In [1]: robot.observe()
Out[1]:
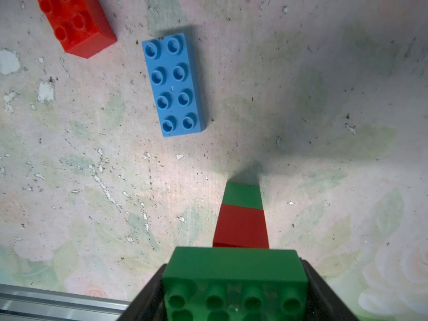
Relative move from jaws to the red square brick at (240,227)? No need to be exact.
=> 0 inches to the right; 0 inches up; 1 inch forward.
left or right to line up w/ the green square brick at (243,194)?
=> Right.
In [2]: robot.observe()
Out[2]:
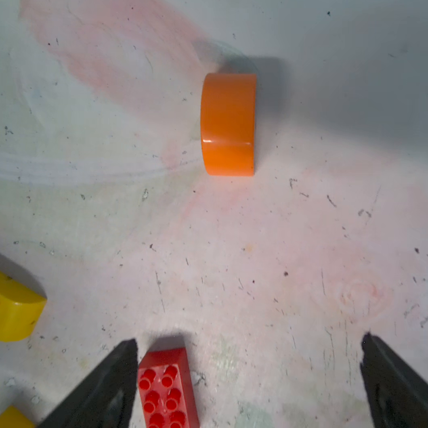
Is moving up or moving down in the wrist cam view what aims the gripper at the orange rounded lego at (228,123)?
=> Up.
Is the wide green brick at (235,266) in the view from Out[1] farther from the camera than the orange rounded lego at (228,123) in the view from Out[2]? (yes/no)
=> No.
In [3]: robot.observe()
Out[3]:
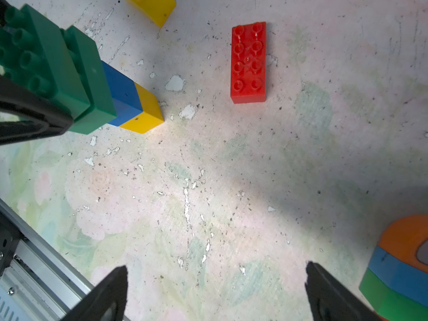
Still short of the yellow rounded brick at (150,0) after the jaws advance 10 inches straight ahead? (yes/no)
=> No.
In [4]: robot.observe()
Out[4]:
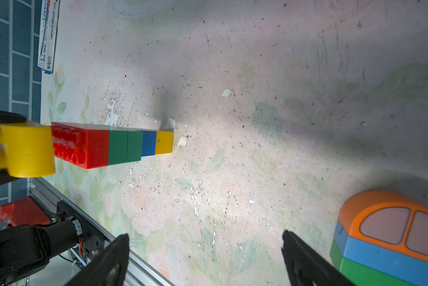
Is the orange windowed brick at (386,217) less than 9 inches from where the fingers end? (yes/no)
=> Yes.
